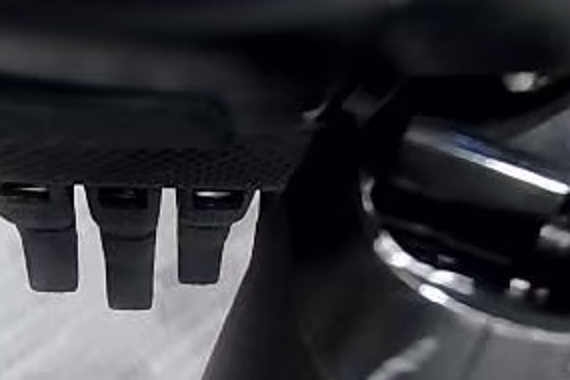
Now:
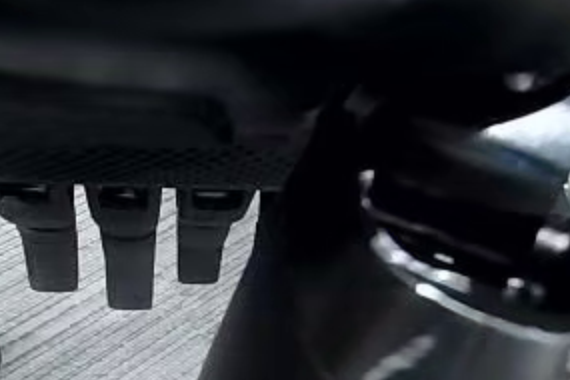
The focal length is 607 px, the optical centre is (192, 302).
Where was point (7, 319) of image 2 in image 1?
out of view
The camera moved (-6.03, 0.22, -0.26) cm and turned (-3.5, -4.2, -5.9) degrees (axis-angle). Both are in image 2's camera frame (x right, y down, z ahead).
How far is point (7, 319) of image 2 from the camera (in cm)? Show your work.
Match in image 1: out of view, so can't triangulate
Depth by eye ~ 58.7 cm
